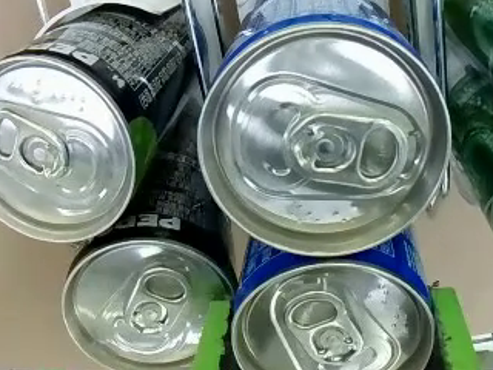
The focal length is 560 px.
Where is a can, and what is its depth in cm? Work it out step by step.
Location: (324, 150)
Opposite edges: (218, 201), (412, 48)
Size in the image = sqrt((412 - 218)**2 + (201 - 48)**2) = 247 px
Physical size ~ 5.0 cm
Depth = focal length * physical size / size in the image = 560 * 5.0 / 247 = 11.3 cm
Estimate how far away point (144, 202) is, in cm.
16.1
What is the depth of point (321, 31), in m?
0.105
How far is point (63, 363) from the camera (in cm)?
34.3
